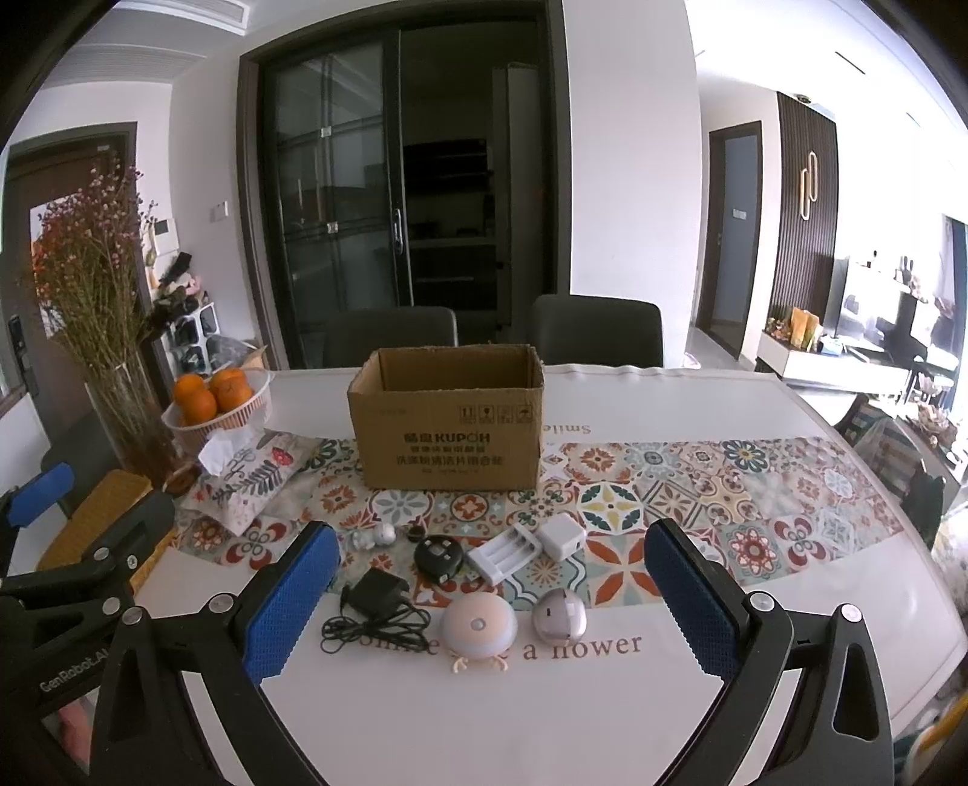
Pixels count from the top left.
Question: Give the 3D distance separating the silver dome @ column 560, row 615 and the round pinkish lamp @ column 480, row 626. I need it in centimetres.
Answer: Approximately 7.4 centimeters.

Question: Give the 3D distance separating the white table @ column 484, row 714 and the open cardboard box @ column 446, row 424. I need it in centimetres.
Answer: Approximately 31.4 centimeters.

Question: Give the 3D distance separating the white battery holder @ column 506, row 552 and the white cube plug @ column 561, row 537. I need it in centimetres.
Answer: Approximately 6.4 centimeters.

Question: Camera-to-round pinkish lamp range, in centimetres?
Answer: Approximately 29.4 centimeters.

